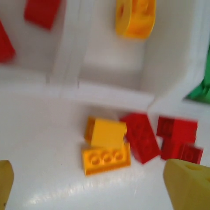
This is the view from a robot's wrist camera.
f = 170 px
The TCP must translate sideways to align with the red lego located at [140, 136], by 7cm to the right.
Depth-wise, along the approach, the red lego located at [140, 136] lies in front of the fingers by 11cm.
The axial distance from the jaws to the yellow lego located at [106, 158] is 10cm.
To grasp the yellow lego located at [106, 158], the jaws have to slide right.
